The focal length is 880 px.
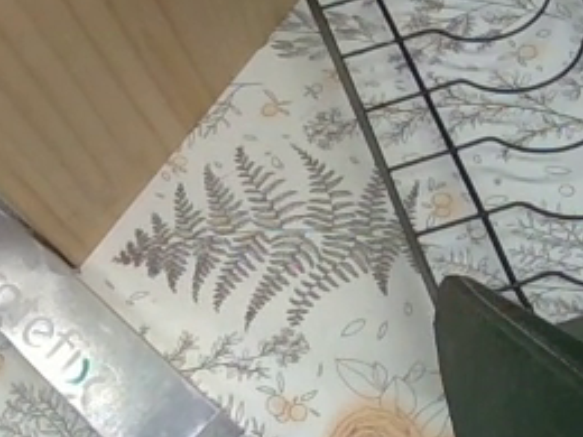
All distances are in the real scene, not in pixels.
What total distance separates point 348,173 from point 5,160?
0.17 m

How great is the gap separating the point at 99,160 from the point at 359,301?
0.14 m

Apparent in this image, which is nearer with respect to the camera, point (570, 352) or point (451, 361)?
point (570, 352)

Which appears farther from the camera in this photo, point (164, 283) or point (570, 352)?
point (164, 283)

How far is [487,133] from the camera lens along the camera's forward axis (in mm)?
442

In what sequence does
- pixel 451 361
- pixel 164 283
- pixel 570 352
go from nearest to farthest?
1. pixel 570 352
2. pixel 451 361
3. pixel 164 283

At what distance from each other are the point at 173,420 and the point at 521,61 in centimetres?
24.7

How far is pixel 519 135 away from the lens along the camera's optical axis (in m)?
0.44

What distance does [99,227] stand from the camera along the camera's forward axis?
453 millimetres

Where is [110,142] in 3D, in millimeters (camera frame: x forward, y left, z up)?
(427, 89, 37)

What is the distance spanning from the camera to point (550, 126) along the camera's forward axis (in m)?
0.44

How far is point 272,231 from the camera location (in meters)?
0.44

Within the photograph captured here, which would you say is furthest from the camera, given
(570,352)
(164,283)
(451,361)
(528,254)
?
(164,283)

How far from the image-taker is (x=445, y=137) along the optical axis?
1.389ft

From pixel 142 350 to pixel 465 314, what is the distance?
10.57 inches

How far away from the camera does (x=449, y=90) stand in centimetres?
45.6

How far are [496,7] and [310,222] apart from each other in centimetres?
15.1

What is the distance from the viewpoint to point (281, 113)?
1.555 ft

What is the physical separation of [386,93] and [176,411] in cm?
20.0

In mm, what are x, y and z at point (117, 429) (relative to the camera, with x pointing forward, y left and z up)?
(372, 74, -90)

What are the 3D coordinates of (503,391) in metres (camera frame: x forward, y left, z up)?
(0.121, -0.028, -0.023)

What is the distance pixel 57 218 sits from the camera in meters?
0.42
